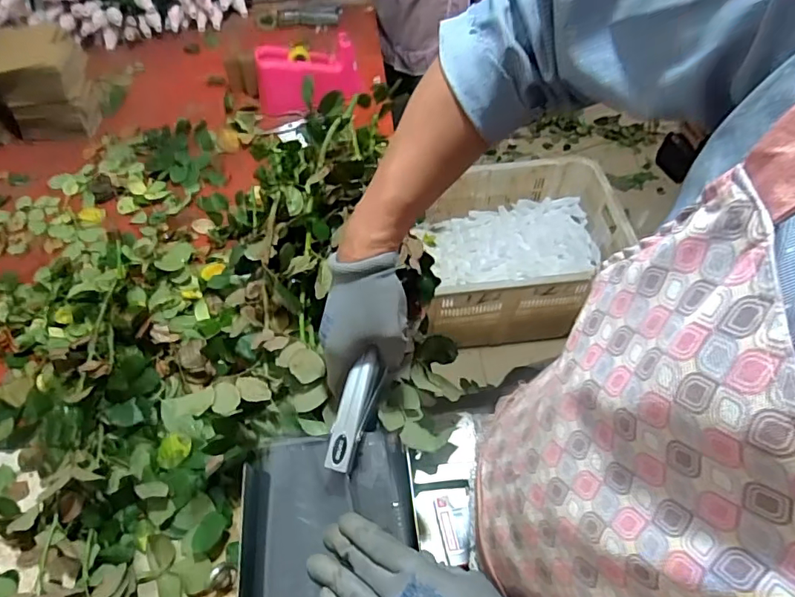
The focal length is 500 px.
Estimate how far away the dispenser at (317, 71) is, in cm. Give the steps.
Edges: (257, 86), (358, 67)
True span ≈ 20.9 cm
Span in the image = √((358 − 257)² + (86 − 67)²) = 103 px
Depth = focal length × true span / span in the image = 500 × 20.9 / 103 = 101.5 cm
